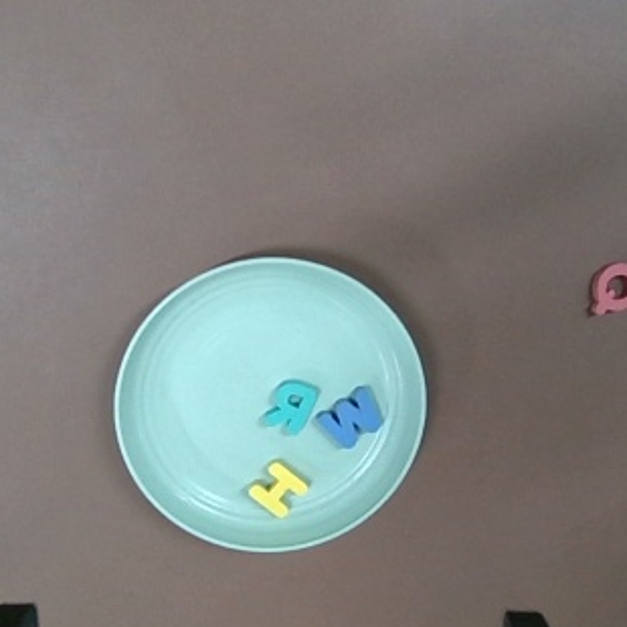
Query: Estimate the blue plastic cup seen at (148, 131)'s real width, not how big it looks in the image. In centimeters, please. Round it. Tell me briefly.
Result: No blue plastic cup in view, so I can't say.
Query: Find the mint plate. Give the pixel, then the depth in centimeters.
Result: (195, 409), 52 centimetres
